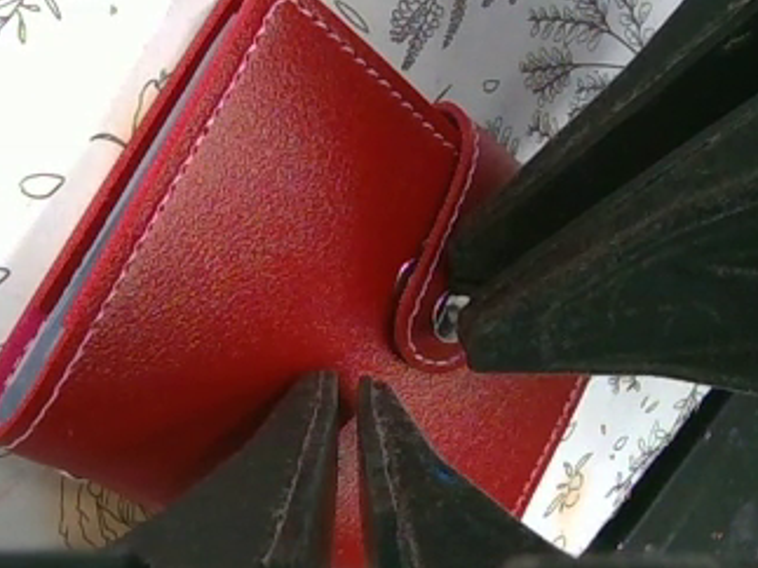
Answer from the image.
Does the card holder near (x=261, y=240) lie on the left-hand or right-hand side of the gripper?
left
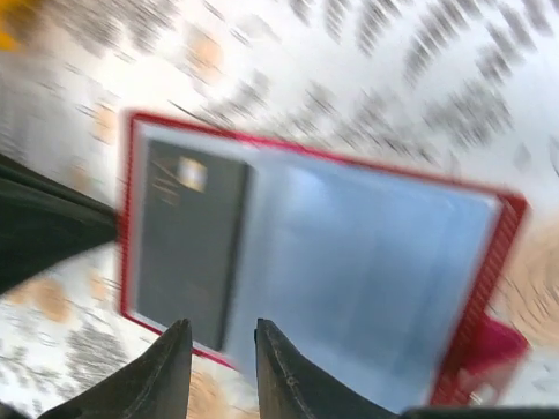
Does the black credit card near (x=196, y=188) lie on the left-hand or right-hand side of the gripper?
left
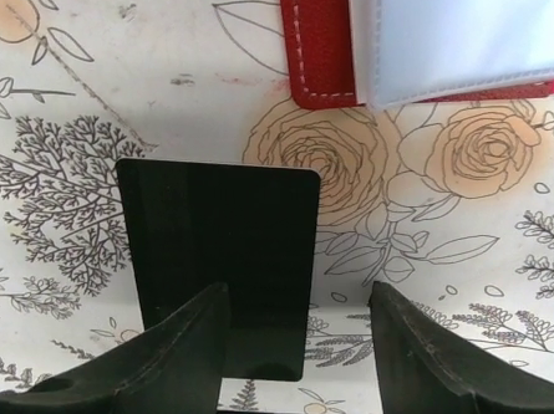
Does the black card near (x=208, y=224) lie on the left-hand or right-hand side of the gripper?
left
